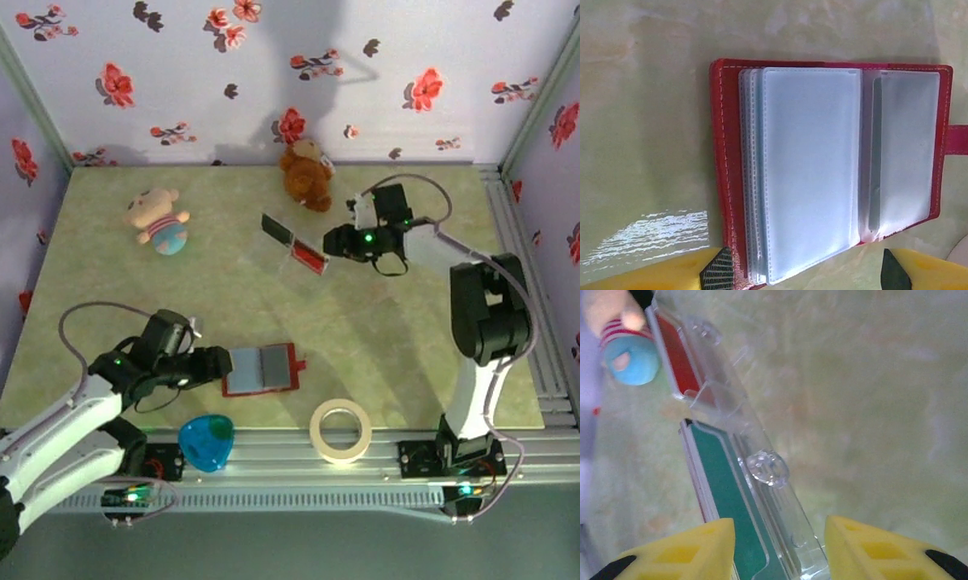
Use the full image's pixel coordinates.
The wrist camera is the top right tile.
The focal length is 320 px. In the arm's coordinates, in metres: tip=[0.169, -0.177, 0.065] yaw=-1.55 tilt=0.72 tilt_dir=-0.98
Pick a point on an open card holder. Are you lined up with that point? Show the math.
Open card holder: pixel (826, 169)
Where the gripper would land if it went straight down: (742, 203)
Error right in the picture ≈ 0.042 m
Error up in the picture ≈ 0.010 m
Picture right, in the arm's axes = (cos(yaw), sin(yaw)) = (cos(-1.55), sin(-1.55)) = (0.021, -1.000)
Picture up, in the arm's axes = (-sin(yaw), cos(yaw)) = (1.000, 0.021)
Move = error right × picture right + error up × picture up = 0.042 × (0.021, -1.000) + 0.010 × (1.000, 0.021) = (0.011, -0.042) m
New position = tip + move = (0.169, -0.177) + (0.011, -0.042) = (0.180, -0.219) m
Distance to move = √(0.011² + (-0.042)²) = 0.043 m
Lined up (within 0.02 m)? 0.043 ≥ 0.02, so no
